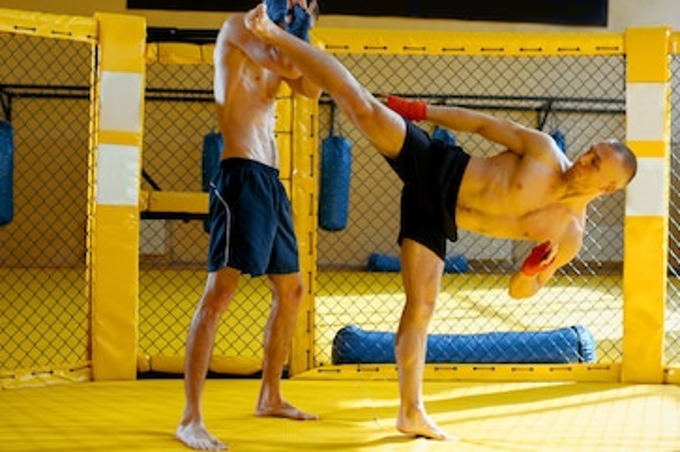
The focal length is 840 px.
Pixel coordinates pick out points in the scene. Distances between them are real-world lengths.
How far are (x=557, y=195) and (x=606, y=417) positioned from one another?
3.32 ft

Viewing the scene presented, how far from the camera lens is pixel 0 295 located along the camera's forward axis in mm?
7924

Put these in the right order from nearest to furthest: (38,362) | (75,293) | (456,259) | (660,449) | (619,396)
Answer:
(660,449), (619,396), (38,362), (75,293), (456,259)

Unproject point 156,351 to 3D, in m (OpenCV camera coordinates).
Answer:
(-1.16, 0.80, 5.39)

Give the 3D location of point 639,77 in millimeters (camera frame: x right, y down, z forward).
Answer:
(1506, -744, 4117)

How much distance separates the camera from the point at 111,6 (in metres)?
11.7

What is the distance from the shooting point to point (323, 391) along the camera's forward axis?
3.96m

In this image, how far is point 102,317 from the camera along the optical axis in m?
4.19

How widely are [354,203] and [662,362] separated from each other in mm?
7560

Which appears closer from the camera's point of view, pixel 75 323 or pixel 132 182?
pixel 132 182

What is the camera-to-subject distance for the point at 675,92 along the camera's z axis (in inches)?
446

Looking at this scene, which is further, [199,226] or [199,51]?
[199,226]

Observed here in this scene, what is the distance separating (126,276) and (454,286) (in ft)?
18.4

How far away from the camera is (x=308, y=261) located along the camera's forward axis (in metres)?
4.29

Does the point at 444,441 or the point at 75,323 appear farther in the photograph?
the point at 75,323

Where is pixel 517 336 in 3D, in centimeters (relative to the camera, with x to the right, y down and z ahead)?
(95, 59, 438)

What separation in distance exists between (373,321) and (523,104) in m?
5.83

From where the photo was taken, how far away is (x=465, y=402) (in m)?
3.76

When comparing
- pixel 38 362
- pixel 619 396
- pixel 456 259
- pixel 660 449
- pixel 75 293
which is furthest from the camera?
pixel 456 259

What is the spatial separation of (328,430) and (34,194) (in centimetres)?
918

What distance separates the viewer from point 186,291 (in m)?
8.56

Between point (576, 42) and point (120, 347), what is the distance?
2752mm

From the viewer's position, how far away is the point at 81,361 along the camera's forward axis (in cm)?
448
